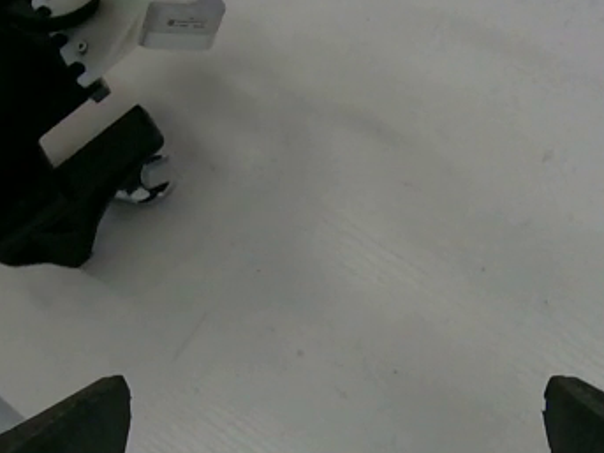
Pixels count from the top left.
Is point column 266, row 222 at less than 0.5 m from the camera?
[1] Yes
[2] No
1
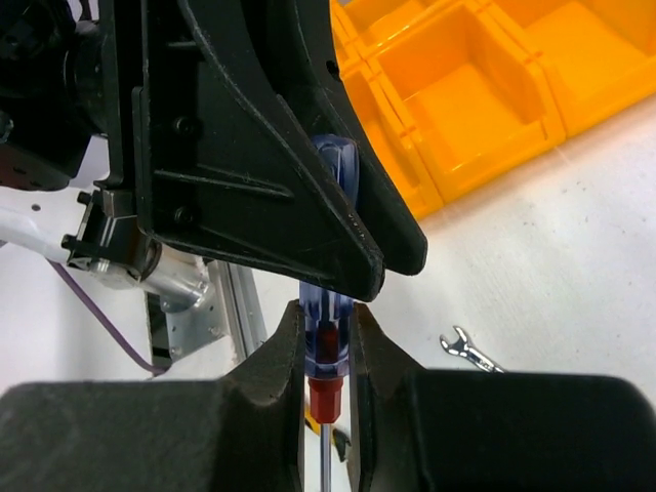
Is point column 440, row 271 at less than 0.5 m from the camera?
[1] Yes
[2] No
1
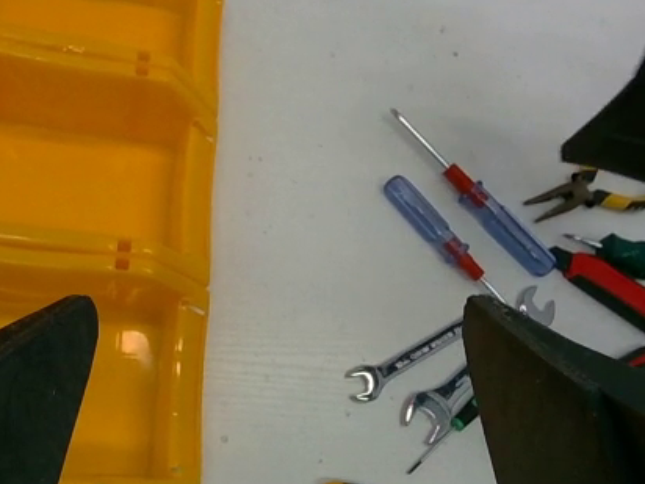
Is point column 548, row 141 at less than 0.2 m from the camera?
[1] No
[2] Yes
1
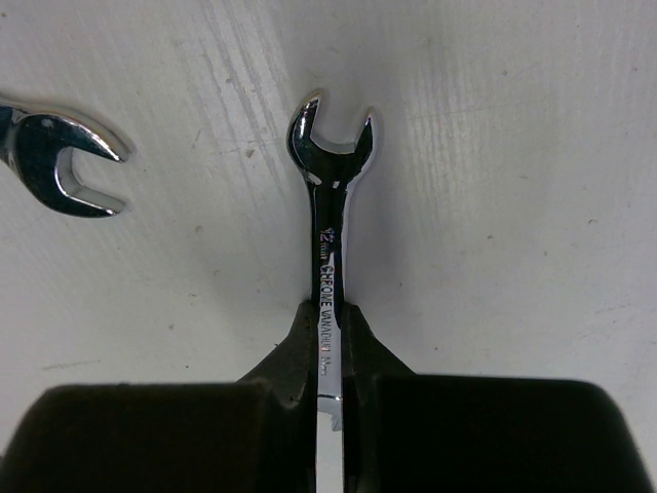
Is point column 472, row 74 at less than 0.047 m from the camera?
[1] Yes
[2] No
2
